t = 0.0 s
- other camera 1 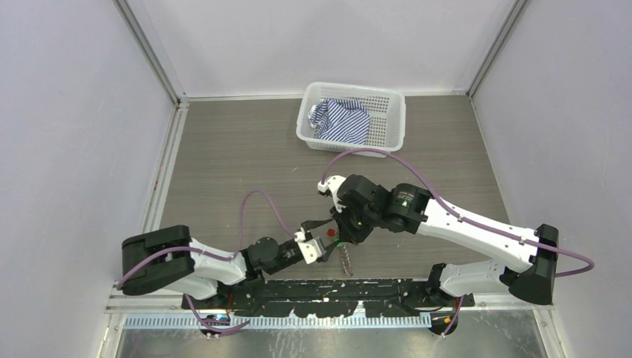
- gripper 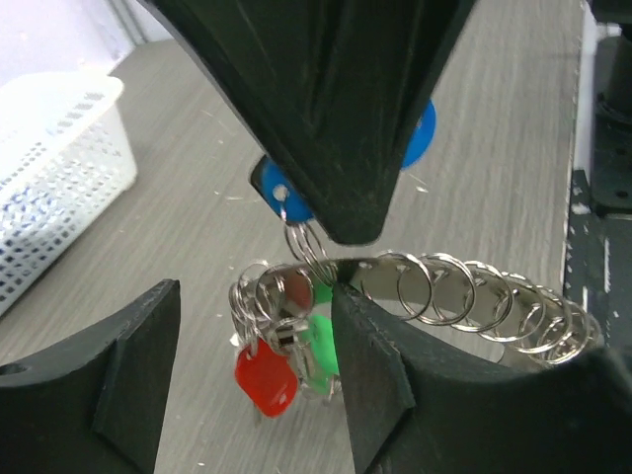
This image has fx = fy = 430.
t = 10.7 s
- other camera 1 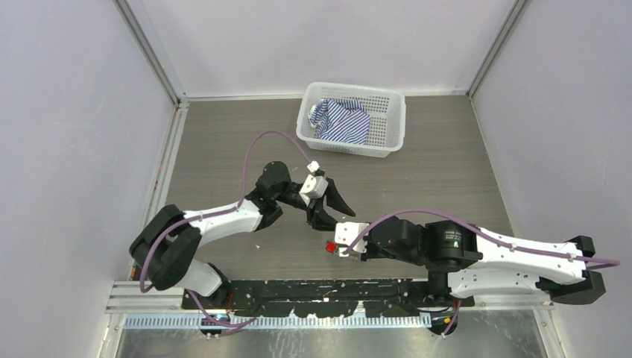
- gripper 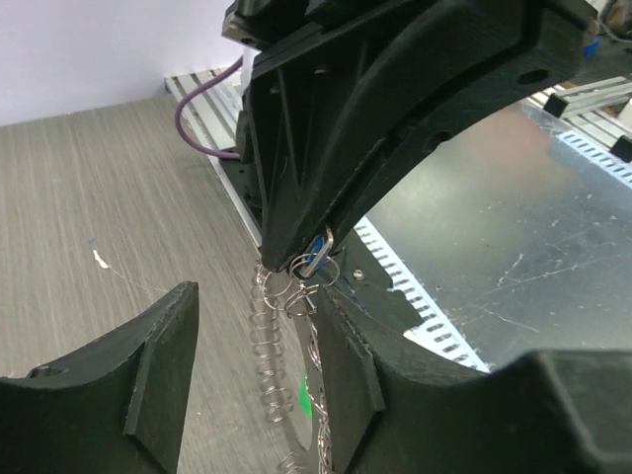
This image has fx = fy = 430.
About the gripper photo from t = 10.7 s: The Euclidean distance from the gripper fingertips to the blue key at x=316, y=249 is 3.1 centimetres.
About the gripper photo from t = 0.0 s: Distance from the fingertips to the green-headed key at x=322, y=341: 3.3 centimetres.
